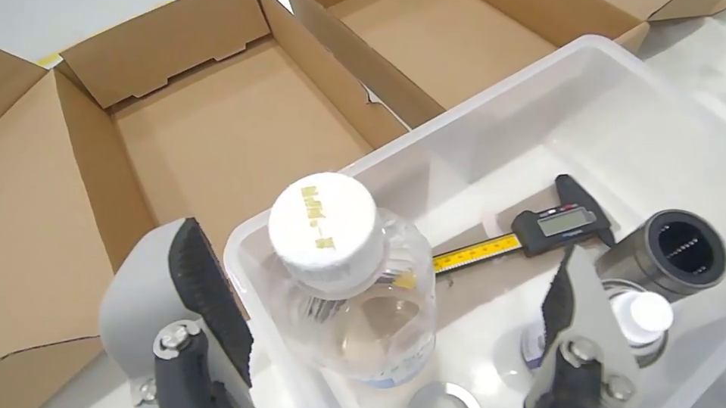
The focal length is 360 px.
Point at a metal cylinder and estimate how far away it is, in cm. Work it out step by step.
Location: (657, 248)
Endpoints: (638, 228), (689, 294)
Span in pixels = sqrt((689 - 638)**2 + (294 - 228)**2) = 83 px
Real span ~ 4.7 cm
Distance = focal length * real span / span in pixels = 360 * 4.7 / 83 = 20.4 cm
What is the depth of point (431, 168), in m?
0.256
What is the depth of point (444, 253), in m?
0.282
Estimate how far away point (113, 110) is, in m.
0.379
